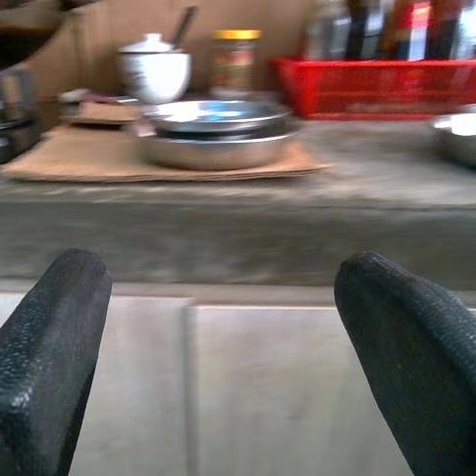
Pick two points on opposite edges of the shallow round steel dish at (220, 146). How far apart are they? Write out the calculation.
Real size: about 12.3 cm
Edges: (141, 148), (286, 145)
Size in pixels = sqrt((286 - 141)^2 + (148 - 145)^2) = 145 px
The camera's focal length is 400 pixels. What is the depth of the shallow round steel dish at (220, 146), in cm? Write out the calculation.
Distance from the camera = focal length * real size / size in pixels = 400 * 12.3 / 145 = 33.9 cm
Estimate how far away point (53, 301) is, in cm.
7.1
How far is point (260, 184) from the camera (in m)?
0.32
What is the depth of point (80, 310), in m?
0.08
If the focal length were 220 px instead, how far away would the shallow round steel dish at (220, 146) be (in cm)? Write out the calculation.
Distance from the camera = focal length * real size / size in pixels = 220 * 12.3 / 145 = 18.7 cm
